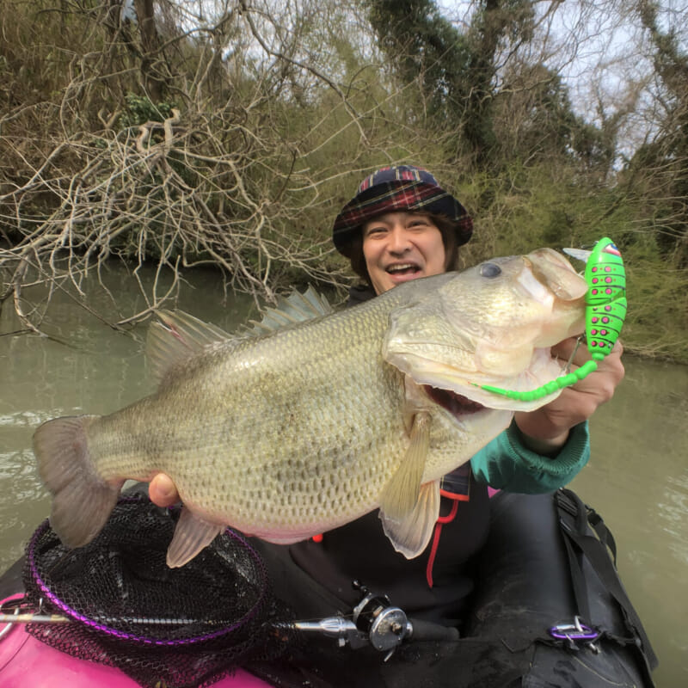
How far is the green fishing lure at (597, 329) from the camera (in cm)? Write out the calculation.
Endpoints: (611, 239), (514, 400)
True size ≈ 14.4 cm
Size in pixels = sqrt((611 - 514)^2 + (400 - 239)^2) = 188 px
Focal length ≈ 600 px
Depth = focal length * true size / size in pixels = 600 * 14.4 / 188 = 46.0 cm
